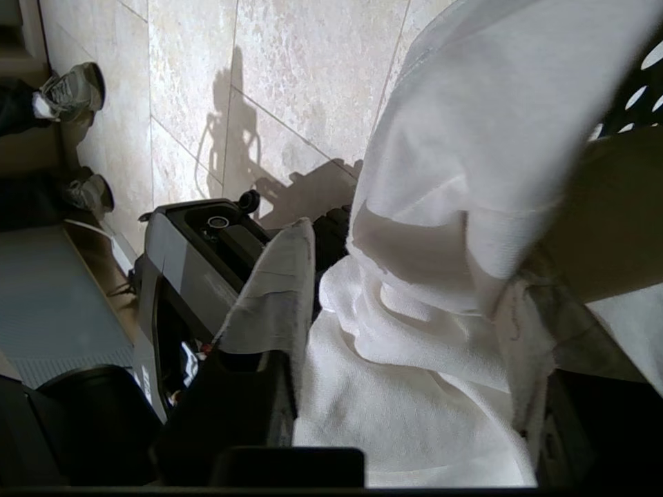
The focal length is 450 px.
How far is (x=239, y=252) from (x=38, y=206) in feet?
4.455

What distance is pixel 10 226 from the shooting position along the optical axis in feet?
4.983

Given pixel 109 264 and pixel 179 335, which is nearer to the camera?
pixel 179 335

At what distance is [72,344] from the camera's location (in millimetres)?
1347

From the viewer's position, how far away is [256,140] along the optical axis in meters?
0.818

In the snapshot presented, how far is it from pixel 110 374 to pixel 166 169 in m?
0.712

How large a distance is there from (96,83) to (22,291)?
67.1 centimetres

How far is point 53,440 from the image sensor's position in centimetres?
43.7

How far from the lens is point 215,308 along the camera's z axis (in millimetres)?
474

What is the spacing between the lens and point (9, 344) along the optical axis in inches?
51.03

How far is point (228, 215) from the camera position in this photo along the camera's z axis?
1.732 feet

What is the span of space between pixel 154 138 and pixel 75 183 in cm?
56.6

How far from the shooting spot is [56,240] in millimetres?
1624

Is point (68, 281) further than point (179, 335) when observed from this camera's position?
Yes

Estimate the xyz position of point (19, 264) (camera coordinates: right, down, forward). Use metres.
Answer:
(-0.991, 0.052, 1.504)

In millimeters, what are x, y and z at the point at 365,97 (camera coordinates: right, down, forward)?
(46, -197, 590)

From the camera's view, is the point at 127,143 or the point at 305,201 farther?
the point at 127,143
